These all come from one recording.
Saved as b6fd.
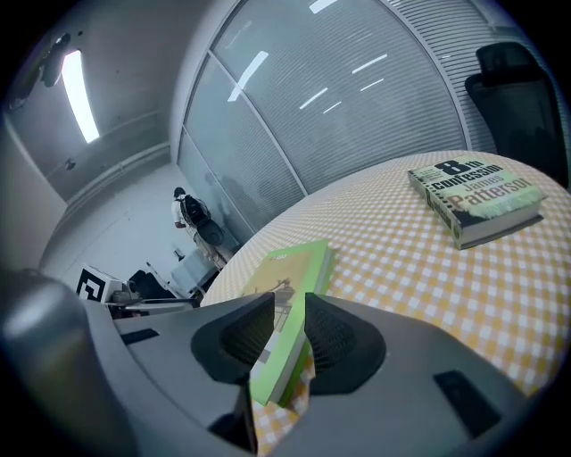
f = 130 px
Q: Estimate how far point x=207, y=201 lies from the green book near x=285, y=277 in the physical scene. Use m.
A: 2.474 metres
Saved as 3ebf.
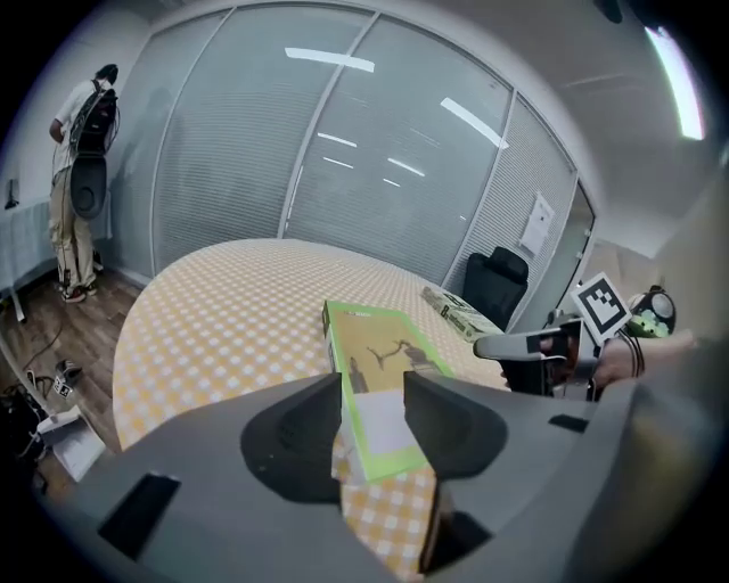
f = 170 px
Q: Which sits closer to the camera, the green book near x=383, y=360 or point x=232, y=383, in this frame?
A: Point x=232, y=383
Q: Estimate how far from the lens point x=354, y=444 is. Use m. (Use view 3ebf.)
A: 0.117 metres
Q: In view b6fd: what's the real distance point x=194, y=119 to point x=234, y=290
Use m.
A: 1.934 metres
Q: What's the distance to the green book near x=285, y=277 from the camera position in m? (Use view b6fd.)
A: 0.209 metres
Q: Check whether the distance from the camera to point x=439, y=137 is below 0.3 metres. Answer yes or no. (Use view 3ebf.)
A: No
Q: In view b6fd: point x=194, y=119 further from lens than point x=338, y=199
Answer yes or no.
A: Yes
